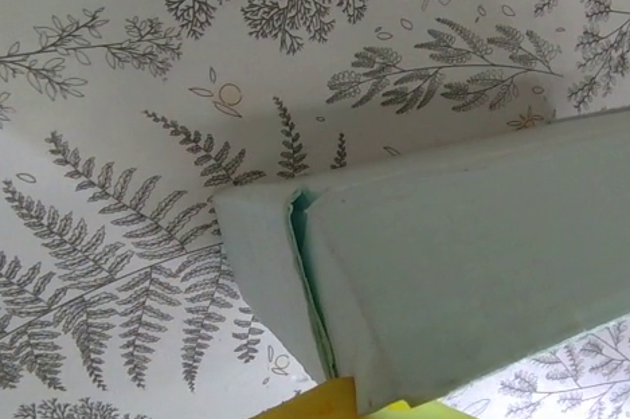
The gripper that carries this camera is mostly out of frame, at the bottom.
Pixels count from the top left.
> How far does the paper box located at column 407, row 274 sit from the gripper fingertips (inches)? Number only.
1.0
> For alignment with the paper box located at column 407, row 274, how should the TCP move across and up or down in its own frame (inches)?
right by 0.3 and up by 0.9
